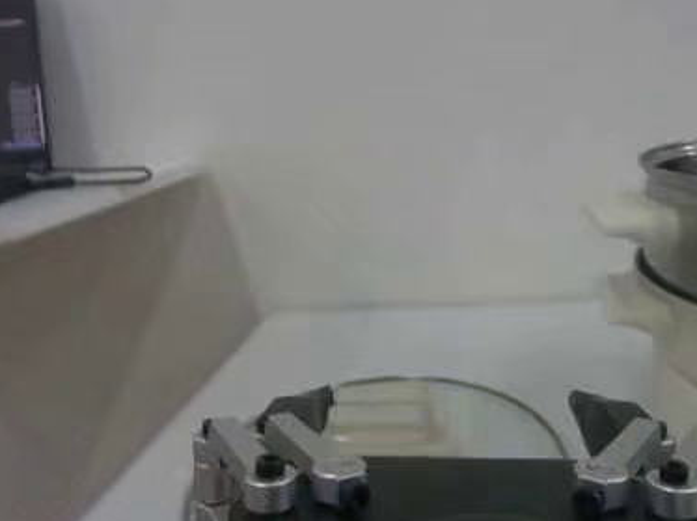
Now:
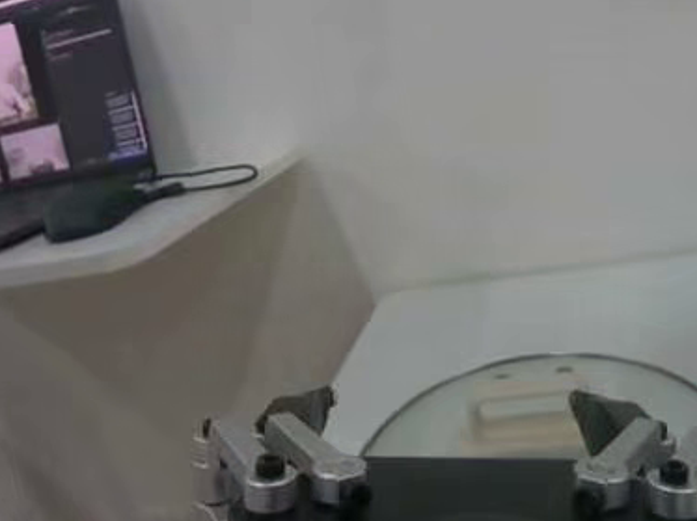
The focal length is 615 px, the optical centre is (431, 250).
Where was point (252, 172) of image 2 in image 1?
[146, 174]
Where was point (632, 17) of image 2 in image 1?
[523, 81]
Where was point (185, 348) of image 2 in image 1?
[58, 351]
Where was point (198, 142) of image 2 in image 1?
[101, 143]
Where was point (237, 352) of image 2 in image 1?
[113, 360]
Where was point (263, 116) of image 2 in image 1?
[170, 126]
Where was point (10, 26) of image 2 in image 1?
out of view
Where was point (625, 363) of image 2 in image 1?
[478, 390]
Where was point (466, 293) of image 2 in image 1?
[349, 318]
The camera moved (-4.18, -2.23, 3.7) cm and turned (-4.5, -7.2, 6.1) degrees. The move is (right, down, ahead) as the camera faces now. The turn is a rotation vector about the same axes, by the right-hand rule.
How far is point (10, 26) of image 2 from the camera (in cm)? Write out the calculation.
Match in image 1: out of view, so can't triangulate
Estimated depth ~ 76.0 cm
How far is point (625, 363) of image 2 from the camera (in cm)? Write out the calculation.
Match in image 1: (478, 390)
Lens distortion: small
With the camera's turn undone = (478, 390) rotated by (4.5, 7.2, -6.1) degrees = (568, 332)
Disparity in x = 568 - 625 = -57 px
Pixels from centre = 568 - 431 = 137 px
Depth = (focal length * move right - pixels from centre * move ahead) / disparity = (615 * (-4.18) - 137 * 3.7) / (-57) = (-2570.7 - 506.9) / (-57) = -3077.6 / (-57) = 54.0 cm
